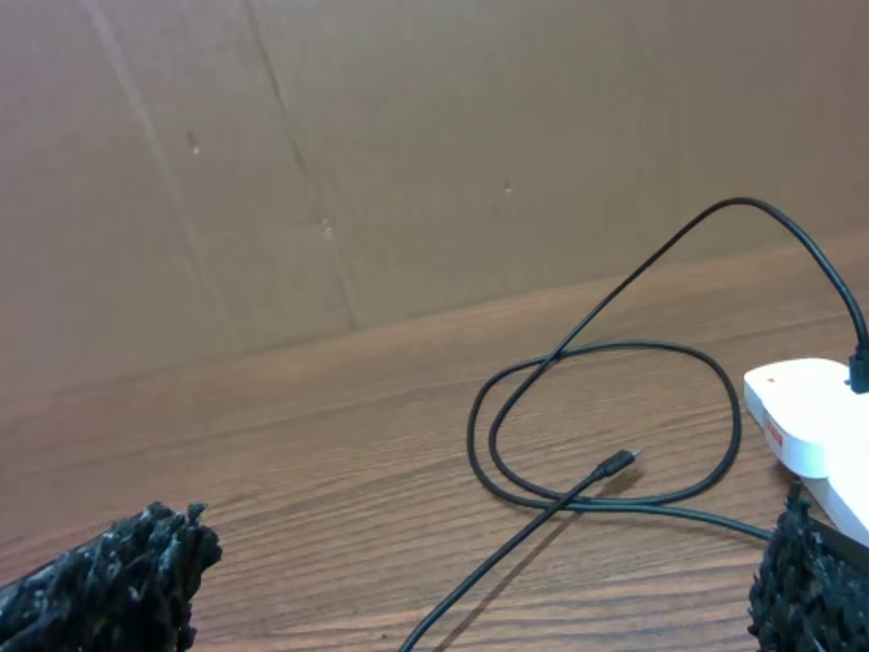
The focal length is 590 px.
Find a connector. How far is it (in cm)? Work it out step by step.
Location: (866, 361)
Opposite edges: (866, 346), (866, 392)
Span in the image = 392 - 346 = 46 px
True span ≈ 2.3 cm
Depth = focal length × true span / span in the image = 590 × 2.3 / 46 = 29.5 cm
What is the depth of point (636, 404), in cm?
41.7
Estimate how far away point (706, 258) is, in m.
0.609
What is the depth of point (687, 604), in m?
0.274
